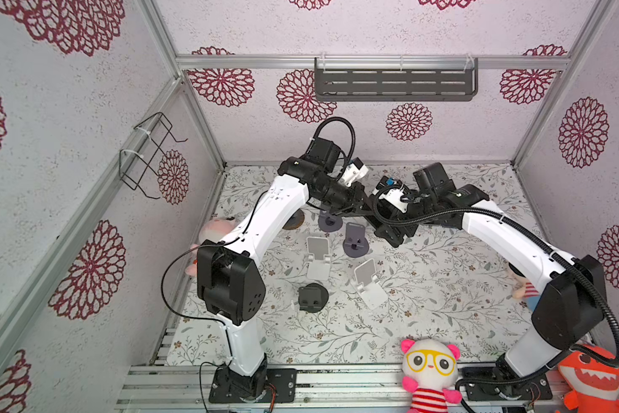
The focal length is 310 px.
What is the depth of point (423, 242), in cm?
101.6
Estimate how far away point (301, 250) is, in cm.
99.9
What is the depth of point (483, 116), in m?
1.13
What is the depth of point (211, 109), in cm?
108.3
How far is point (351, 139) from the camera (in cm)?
77.2
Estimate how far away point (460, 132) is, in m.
1.20
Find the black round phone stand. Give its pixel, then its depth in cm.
(314, 299), 84.8 cm
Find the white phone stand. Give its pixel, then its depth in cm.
(369, 286), 90.1 cm
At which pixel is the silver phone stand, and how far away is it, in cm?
(318, 249), 91.4 cm
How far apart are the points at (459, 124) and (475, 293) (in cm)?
60.3
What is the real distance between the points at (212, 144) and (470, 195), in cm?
97.4
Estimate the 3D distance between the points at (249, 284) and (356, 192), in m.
0.32
